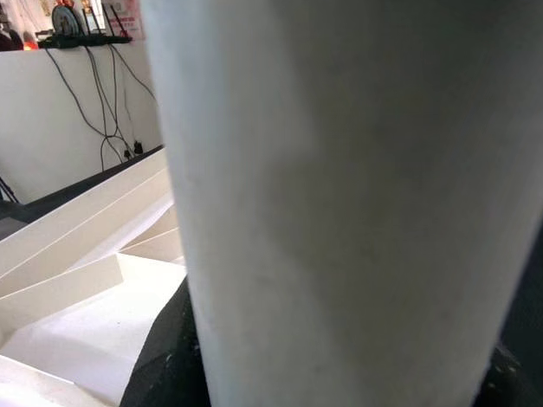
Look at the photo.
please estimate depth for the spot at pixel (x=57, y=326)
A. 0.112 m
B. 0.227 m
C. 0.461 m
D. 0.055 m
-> B
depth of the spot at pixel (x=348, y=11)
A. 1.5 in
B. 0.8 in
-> A
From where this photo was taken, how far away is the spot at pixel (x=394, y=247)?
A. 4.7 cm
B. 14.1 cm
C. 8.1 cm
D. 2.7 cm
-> A
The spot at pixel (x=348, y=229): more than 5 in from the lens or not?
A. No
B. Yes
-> A
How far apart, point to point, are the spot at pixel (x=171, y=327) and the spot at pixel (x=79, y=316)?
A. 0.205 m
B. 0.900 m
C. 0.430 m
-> A
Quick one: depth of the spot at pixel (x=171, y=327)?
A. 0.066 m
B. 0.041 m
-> A
